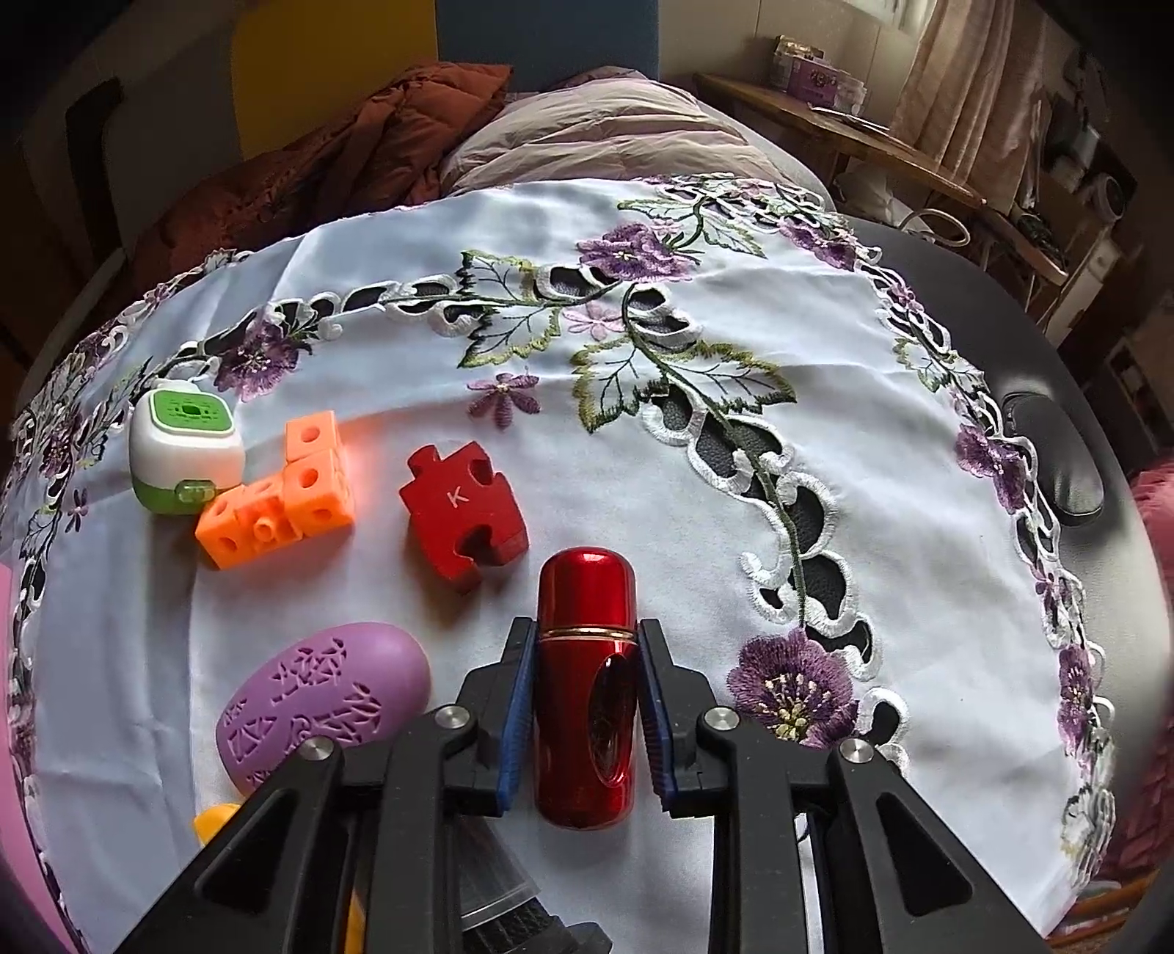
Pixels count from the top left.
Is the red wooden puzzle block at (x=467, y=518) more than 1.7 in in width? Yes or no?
no
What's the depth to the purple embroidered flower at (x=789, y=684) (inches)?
~4.8 in
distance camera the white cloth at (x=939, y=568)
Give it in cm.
~13.9 cm
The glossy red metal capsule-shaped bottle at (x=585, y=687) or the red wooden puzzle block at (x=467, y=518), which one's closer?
the glossy red metal capsule-shaped bottle
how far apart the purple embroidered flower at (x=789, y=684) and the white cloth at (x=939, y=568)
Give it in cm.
~8.7 cm
